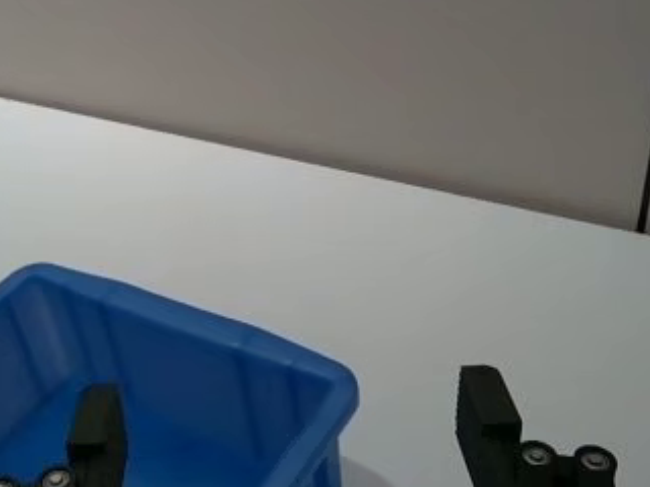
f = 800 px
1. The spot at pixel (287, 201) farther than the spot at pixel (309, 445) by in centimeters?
roughly 24.4 centimeters
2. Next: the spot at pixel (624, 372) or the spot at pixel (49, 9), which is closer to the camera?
the spot at pixel (624, 372)
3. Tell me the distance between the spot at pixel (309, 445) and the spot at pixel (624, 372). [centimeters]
roughly 18.3 centimeters
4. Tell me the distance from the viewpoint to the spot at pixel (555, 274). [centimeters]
roughly 44.7 centimeters
